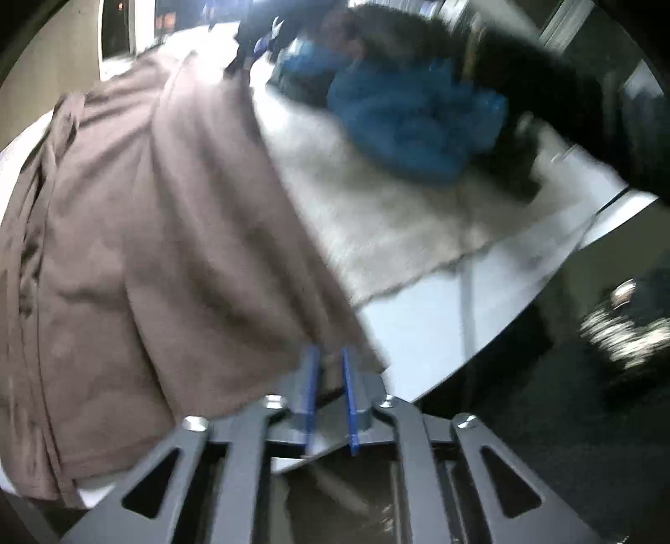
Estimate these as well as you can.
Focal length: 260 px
Please tell me the depth of the spot at pixel (424,247) as seen from the camera.
Answer:
18.1 centimeters
Checking: how far is the spot at pixel (226,286) from my camera right now?
Answer:
13.0 centimeters
Need depth of the spot at pixel (243,229) from the camera.
Answer:
14.7 centimeters
Estimate the true distance between the spot at pixel (424,247) and the spot at pixel (204,349).
Answer:
16.0 centimeters
